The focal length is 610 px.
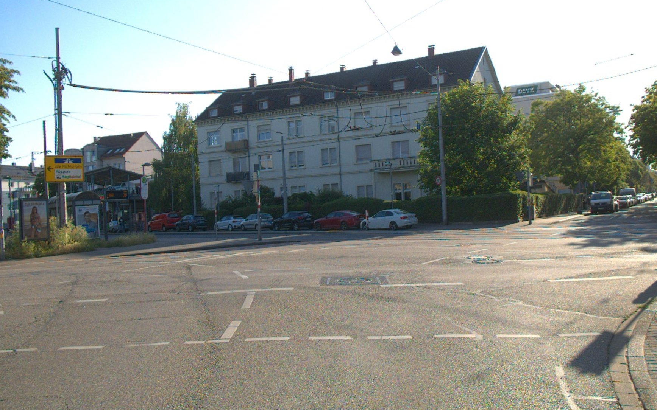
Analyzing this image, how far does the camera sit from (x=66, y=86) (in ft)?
99.0

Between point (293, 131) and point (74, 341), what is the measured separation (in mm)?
65626

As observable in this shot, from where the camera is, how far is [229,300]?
980 cm

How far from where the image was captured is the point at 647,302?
8.64m

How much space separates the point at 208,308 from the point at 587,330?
210 inches

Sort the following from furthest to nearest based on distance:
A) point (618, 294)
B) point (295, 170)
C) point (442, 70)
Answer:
point (295, 170) > point (442, 70) > point (618, 294)

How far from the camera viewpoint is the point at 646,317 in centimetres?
727

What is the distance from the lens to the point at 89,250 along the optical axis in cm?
3006

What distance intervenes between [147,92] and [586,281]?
77.1ft

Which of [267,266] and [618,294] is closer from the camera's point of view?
[618,294]

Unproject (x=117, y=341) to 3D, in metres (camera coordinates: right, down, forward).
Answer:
(-2.49, 1.53, 7.27)

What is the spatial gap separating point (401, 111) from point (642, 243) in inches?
1959

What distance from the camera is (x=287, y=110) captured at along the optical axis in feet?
237

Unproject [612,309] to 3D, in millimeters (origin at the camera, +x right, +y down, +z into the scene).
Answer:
(3849, 1346, 8222)

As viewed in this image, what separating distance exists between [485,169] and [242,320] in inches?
1640

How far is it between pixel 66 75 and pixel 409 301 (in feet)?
87.3

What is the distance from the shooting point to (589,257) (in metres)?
14.7

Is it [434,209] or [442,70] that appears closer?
[434,209]

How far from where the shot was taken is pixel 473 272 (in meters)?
12.3

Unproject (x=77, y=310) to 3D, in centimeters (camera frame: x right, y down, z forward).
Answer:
(-400, 160, 982)

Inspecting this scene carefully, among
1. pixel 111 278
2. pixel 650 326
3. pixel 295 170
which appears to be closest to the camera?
pixel 650 326

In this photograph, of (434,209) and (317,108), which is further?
(317,108)

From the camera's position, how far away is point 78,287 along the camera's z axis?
12771 mm
